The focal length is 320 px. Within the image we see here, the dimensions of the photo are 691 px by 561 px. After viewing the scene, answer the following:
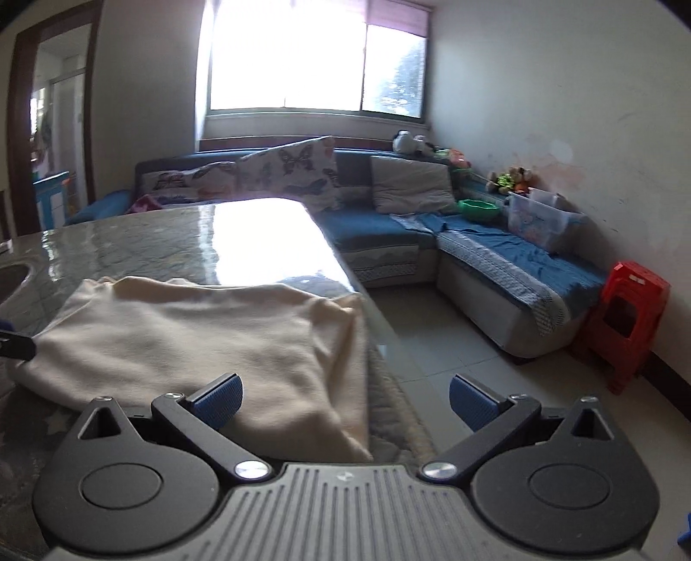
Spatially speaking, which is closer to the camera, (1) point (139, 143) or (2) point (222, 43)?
(1) point (139, 143)

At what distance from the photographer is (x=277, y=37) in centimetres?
203.5

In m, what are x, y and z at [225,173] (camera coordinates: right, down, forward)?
(-0.710, -0.748, 1.707)

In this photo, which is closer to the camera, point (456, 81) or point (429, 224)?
point (429, 224)

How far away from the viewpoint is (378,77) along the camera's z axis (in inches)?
97.26

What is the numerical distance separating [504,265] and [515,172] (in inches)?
36.51

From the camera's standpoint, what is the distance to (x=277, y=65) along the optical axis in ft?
7.176

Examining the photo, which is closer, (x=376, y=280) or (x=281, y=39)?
(x=376, y=280)

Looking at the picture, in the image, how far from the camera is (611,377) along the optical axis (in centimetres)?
110.9

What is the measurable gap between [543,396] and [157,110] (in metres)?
2.606

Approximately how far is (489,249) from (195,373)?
1.487 m

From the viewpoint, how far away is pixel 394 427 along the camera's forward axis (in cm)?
17.5

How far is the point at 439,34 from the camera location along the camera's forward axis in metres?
2.158

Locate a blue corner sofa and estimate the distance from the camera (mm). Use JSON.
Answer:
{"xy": [496, 255], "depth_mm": 1357}

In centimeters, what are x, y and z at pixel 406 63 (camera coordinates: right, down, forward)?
(58.9, -228.6, 244.2)

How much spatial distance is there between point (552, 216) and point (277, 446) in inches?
69.65

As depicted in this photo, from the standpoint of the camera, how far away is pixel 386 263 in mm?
1616

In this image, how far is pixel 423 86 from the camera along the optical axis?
8.543ft
